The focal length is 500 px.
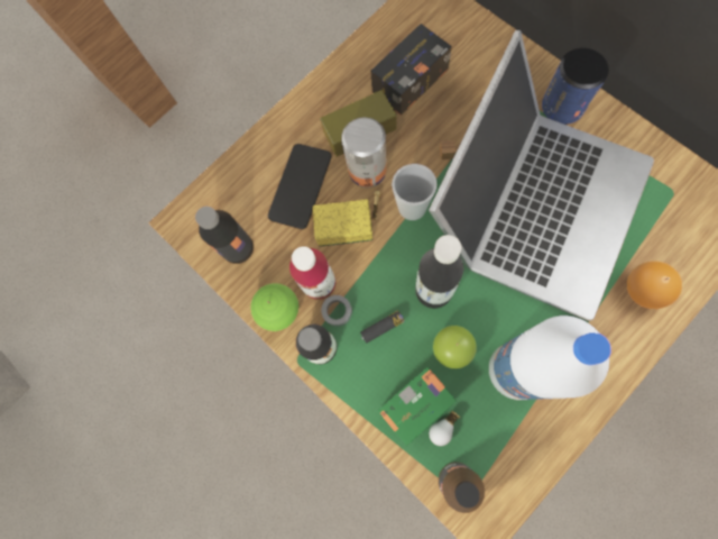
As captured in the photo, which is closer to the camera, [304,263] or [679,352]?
[304,263]

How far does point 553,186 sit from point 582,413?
0.361m

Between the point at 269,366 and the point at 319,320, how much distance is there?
34.84 inches

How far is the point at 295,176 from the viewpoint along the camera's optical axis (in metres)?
0.879

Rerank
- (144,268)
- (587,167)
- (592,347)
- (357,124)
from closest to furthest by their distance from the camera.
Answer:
(592,347) < (357,124) < (587,167) < (144,268)

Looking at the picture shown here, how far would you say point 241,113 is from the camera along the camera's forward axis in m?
1.895

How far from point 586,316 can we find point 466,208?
256 mm

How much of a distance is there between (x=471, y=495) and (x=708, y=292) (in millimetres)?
499

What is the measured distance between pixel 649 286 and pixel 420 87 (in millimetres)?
488

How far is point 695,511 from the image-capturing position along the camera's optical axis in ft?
4.750

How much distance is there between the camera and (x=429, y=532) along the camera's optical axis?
148.3 centimetres

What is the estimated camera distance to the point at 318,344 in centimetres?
69.3

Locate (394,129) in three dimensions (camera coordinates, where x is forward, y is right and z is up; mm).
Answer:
(893, 63, 247)

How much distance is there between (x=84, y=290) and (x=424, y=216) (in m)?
1.408

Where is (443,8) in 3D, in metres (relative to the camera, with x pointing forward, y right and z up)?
(0.958, 0.161, 0.495)

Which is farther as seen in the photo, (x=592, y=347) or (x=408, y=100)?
(x=408, y=100)

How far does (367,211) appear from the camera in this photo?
82.0 centimetres

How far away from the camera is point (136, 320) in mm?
1715

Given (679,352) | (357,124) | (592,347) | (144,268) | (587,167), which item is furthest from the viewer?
(144,268)

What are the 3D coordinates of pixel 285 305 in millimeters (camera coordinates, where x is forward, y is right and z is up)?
(765, -111, -55)

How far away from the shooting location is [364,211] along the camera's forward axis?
0.821 m

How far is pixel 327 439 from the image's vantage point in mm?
1571
